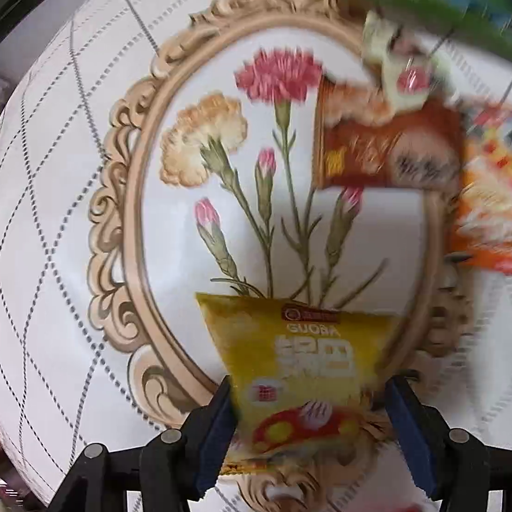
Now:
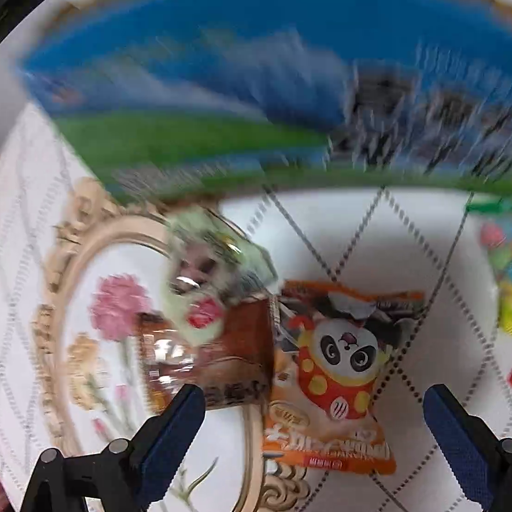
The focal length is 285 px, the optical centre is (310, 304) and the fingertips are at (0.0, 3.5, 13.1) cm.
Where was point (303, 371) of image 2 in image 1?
[492, 159]
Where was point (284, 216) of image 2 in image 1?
[457, 55]
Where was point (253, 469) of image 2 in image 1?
[427, 280]
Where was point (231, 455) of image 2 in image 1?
[405, 257]
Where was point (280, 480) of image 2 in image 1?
[452, 301]
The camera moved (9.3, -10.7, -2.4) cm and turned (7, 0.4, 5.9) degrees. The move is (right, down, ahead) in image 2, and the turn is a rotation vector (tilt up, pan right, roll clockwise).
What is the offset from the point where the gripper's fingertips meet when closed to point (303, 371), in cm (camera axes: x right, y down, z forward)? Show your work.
Match in image 1: (492, 159)
Lens distortion: too large to triangulate
Estimated depth ≈ 15.1 cm
Right of the camera = (x - centre x) * depth / focal length = (303 - 310) * 15.1 / 285 = -0.4 cm
Down from the camera = (y - centre y) * depth / focal length = (371 - 304) * 15.1 / 285 = 3.5 cm
Offset = (right, down, depth) - fingertips = (-0.4, 3.5, 15.1) - (0.0, 3.5, 13.1) = (-0.4, 0.0, 2.0) cm
Between the fingers? no
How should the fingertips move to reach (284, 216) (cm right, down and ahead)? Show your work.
Match in image 1: (457, 55)
Lens distortion: too large to triangulate
Estimated depth ≈ 15.1 cm
Right of the camera ≈ -1.4 cm
Down from the camera ≈ -4.9 cm
Offset = (right, down, depth) - fingertips = (-1.4, -4.9, 15.1) - (0.0, 3.5, 13.1) = (-1.4, -8.4, 2.0) cm
Between the fingers? no
